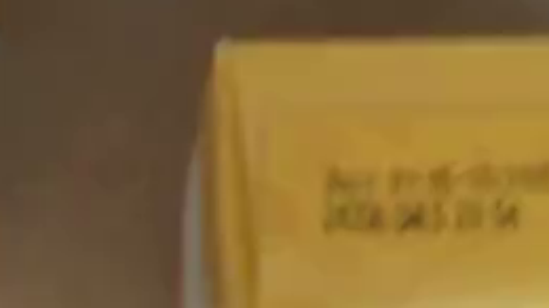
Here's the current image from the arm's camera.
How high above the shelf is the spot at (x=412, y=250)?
~13.3cm

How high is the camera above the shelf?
~29.0cm

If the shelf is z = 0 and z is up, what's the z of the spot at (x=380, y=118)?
~13.3cm

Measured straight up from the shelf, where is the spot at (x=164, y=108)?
~0.0cm

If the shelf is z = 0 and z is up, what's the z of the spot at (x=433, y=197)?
~13.3cm

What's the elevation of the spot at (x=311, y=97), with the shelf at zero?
~13.3cm

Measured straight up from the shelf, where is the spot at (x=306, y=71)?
~13.3cm

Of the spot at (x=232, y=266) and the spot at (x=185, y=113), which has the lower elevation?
the spot at (x=185, y=113)

